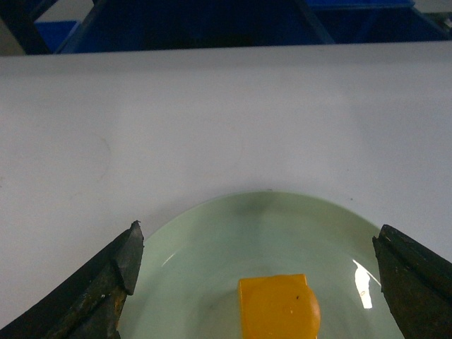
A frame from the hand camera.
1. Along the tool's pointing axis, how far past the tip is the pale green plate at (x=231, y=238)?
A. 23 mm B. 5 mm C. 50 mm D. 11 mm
C.
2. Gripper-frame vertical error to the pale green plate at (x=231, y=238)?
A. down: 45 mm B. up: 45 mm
A.
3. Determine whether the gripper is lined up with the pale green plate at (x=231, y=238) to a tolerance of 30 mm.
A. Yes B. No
B.
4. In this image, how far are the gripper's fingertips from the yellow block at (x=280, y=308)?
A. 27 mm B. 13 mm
A.
